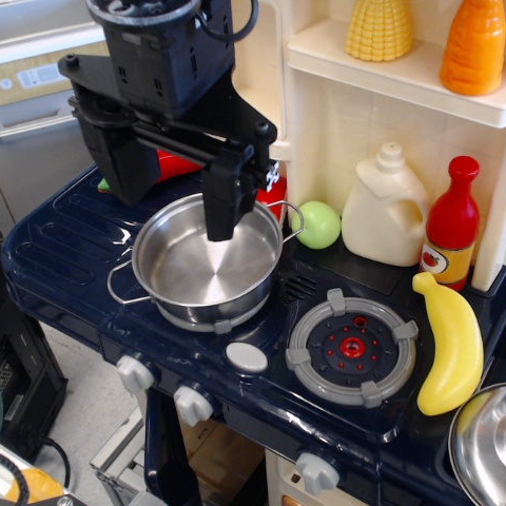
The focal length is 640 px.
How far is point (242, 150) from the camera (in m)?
0.257
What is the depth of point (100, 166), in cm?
29.3
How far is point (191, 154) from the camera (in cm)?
27.2
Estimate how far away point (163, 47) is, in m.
0.227
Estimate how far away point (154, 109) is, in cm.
25.1
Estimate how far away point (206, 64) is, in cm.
25.5
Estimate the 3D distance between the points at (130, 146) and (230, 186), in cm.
6.8
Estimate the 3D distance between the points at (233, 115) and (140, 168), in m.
0.078
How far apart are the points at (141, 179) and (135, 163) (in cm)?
1.2
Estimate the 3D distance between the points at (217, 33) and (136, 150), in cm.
7.6
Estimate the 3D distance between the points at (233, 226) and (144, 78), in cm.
7.4
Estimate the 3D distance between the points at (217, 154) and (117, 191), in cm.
7.1
